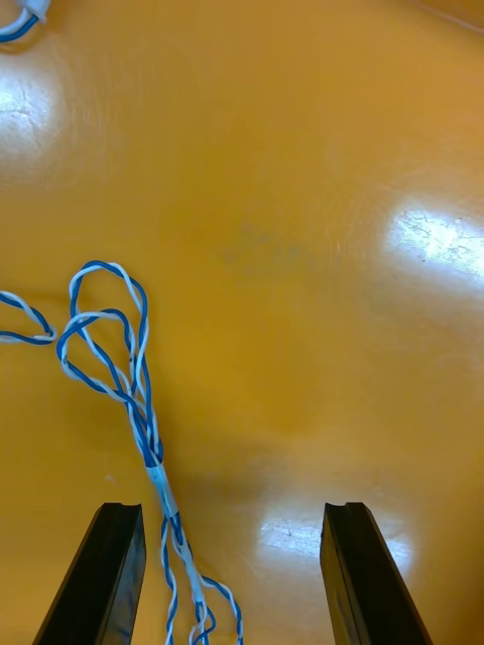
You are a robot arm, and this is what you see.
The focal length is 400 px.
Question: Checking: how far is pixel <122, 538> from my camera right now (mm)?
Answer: 87 millimeters.

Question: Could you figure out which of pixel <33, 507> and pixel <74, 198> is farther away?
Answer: Pixel <33, 507>.

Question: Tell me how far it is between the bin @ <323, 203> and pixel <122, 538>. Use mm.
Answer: 92 millimeters.

